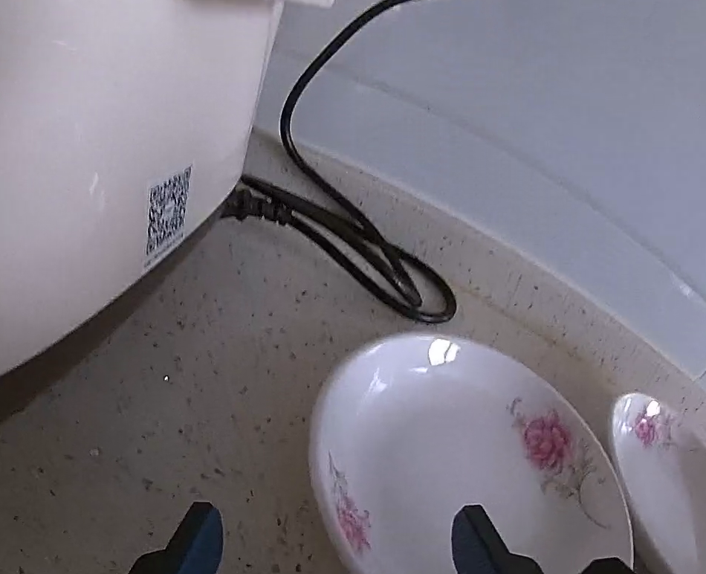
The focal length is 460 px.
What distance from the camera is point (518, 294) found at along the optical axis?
290mm

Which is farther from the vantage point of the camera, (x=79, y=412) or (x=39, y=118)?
(x=79, y=412)

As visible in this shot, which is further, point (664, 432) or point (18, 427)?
point (664, 432)

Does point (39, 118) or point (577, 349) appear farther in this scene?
point (577, 349)

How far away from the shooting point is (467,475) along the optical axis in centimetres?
17.4

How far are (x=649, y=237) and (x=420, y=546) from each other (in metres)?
0.24

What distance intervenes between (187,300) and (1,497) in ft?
0.38

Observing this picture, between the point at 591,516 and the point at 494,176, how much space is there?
20.1cm

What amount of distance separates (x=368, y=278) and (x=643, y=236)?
0.608 feet

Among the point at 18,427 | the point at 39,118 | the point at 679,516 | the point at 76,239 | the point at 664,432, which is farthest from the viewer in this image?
the point at 664,432

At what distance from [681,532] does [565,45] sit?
297mm

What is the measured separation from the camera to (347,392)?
0.16 metres

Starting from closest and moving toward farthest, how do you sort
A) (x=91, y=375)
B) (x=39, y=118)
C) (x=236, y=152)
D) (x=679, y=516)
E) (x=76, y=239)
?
(x=39, y=118) → (x=76, y=239) → (x=91, y=375) → (x=236, y=152) → (x=679, y=516)

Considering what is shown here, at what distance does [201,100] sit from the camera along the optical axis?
4.93 inches

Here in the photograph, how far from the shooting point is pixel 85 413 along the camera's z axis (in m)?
0.13

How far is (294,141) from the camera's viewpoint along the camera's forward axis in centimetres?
29.6

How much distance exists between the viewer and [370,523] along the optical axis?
0.459 feet

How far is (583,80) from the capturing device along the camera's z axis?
0.751 ft

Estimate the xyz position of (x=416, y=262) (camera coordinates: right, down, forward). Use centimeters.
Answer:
(4.0, -1.6, 28.8)

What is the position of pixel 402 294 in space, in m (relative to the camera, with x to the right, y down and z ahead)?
(0.027, 0.004, 0.254)

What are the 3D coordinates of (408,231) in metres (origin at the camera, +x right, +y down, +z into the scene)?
(0.035, -0.036, 0.292)

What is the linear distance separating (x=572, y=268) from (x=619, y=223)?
4.6 cm

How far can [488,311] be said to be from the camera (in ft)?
0.95
